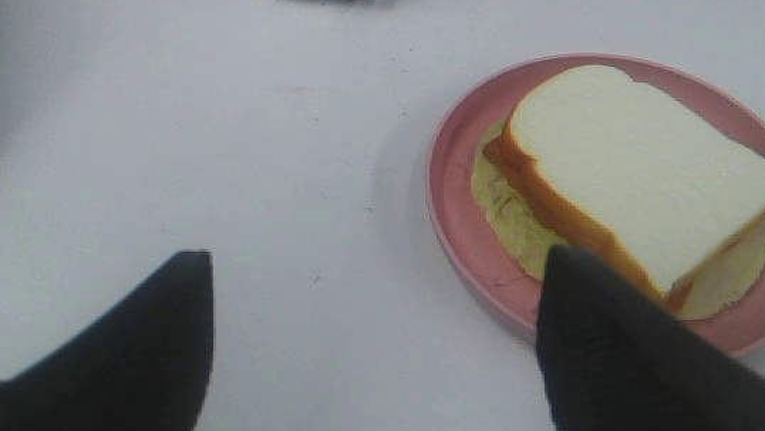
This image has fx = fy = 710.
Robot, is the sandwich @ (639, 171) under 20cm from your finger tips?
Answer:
No
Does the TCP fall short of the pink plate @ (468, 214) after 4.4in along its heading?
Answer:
Yes
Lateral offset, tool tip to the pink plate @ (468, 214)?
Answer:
That's 2.3in to the right.
